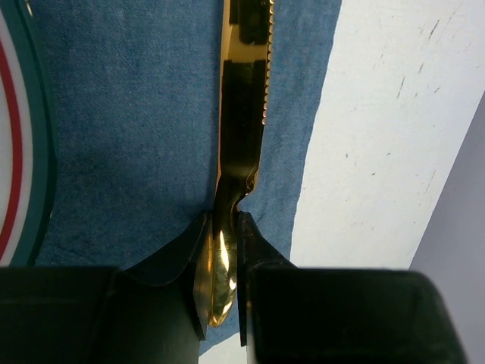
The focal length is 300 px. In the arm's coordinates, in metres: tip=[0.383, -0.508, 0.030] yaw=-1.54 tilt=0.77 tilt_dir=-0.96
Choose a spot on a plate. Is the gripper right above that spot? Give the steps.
Plate: pixel (15, 129)
Going straight down, the gripper lands at: (226, 218)
Error right in the picture: about -0.072 m
Error up in the picture: about 0.061 m
Picture right, in the arm's axes = (cos(yaw), sin(yaw)) = (cos(-1.54), sin(-1.54)) = (0.031, -1.000)
Picture up, in the arm's axes = (-sin(yaw), cos(yaw)) = (1.000, 0.031)
Move = error right * picture right + error up * picture up = -0.072 * (0.031, -1.000) + 0.061 * (1.000, 0.031) = (0.059, 0.074) m
Target = tip + move = (0.383, -0.508) + (0.059, 0.074) = (0.442, -0.434) m
Length of the move = sqrt(0.059^2 + 0.074^2) = 0.095 m
Lined up (within 0.02 m)? 0.095 >= 0.02, so no
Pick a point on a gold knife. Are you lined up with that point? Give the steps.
Gold knife: pixel (242, 91)
Going straight down, the gripper lands at: (226, 218)
Error right in the picture: about 0.005 m
Error up in the picture: about 0.062 m
Picture right, in the arm's axes = (cos(yaw), sin(yaw)) = (cos(-1.54), sin(-1.54)) = (0.031, -1.000)
Picture up, in the arm's axes = (-sin(yaw), cos(yaw)) = (1.000, 0.031)
Move = error right * picture right + error up * picture up = 0.005 * (0.031, -1.000) + 0.062 * (1.000, 0.031) = (0.062, -0.003) m
Target = tip + move = (0.383, -0.508) + (0.062, -0.003) = (0.445, -0.511) m
Length of the move = sqrt(0.062^2 + (-0.003)^2) = 0.062 m
Lined up (within 0.02 m)? 0.062 >= 0.02, so no
